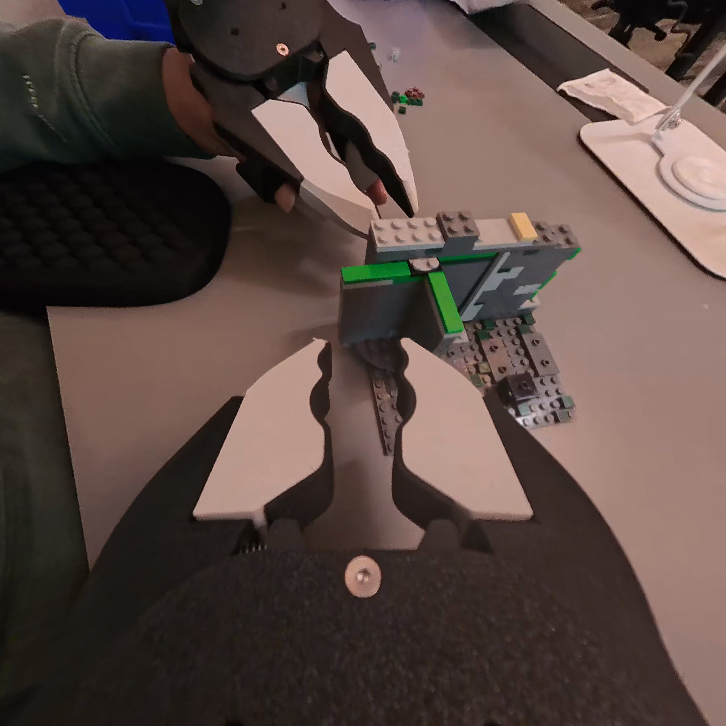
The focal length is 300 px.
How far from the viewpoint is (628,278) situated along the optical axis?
26.0 cm

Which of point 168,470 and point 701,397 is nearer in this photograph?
point 168,470

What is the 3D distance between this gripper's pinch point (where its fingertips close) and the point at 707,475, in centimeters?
24.0

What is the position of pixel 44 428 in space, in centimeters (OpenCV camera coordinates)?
(-17.6, 3.6, 16.9)

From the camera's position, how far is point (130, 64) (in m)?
0.194

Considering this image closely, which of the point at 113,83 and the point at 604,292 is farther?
the point at 604,292

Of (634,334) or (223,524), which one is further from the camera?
(634,334)

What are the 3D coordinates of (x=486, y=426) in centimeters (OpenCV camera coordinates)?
(3.4, 1.7, 8.4)

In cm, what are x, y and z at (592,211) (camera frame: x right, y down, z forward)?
(22.0, -14.5, 29.2)

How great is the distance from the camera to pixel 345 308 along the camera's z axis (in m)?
0.157

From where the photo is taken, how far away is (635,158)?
1.070 feet

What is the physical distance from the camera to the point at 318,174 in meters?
0.165

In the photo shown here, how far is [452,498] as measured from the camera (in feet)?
0.214

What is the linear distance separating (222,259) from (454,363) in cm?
18.6

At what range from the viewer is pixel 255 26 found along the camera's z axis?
0.152m

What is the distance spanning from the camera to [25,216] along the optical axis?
0.205 m

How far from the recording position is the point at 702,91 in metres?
1.918

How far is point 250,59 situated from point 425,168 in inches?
7.41

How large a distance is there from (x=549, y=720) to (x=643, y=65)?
28.04 inches

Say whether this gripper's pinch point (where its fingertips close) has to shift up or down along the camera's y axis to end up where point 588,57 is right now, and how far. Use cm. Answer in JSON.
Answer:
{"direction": "up", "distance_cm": 41.6}

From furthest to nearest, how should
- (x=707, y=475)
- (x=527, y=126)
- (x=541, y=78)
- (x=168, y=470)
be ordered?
(x=541, y=78) > (x=527, y=126) > (x=707, y=475) > (x=168, y=470)

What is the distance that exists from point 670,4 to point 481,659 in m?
2.001

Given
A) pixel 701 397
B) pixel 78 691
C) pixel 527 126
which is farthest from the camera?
pixel 527 126

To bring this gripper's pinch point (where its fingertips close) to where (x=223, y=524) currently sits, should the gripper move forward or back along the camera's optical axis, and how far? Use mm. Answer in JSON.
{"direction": "back", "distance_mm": 83}

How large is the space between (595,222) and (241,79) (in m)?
0.308

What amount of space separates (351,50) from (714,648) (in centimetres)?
37.2

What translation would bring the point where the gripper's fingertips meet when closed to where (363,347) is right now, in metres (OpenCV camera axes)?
(0.001, -0.002, 0.052)
